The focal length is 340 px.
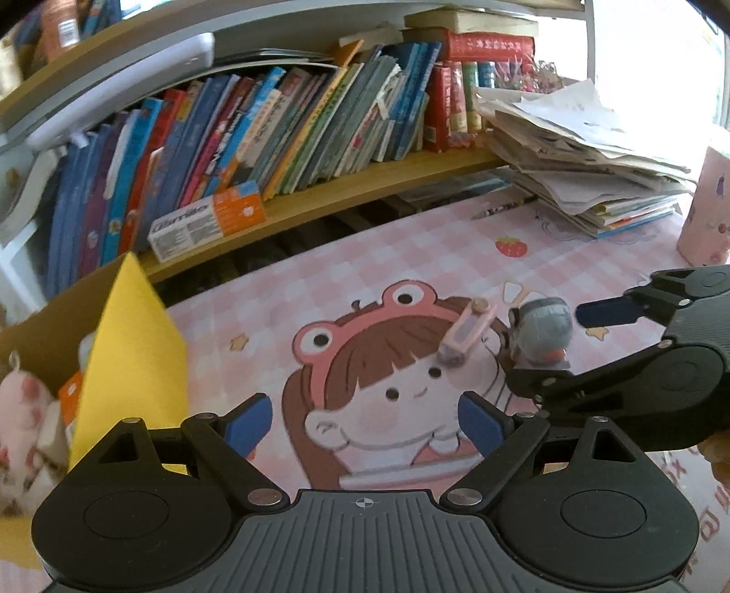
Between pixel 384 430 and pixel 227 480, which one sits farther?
pixel 384 430

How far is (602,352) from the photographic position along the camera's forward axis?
9.41 inches

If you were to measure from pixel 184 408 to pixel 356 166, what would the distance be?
38.0cm

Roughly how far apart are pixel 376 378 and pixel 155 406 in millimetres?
166

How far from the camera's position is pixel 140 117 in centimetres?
28.6

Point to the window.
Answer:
[657,59]

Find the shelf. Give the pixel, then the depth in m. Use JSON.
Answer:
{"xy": [365, 187], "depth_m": 0.421}

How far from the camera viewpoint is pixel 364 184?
427mm

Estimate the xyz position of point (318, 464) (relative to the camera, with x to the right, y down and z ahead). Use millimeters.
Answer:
(-32, 100, 213)

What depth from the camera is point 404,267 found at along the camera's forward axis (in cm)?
35.0

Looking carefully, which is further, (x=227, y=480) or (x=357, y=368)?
(x=357, y=368)

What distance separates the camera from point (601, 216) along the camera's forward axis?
0.329 meters

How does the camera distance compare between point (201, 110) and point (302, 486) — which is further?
point (201, 110)

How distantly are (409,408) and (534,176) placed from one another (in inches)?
12.55

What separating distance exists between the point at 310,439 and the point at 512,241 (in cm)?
30.1

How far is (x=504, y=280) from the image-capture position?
318 mm

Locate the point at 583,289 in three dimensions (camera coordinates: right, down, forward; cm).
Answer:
(21.9, -2.6, 29.4)

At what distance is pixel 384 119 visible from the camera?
0.422 metres

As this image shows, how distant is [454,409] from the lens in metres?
0.229
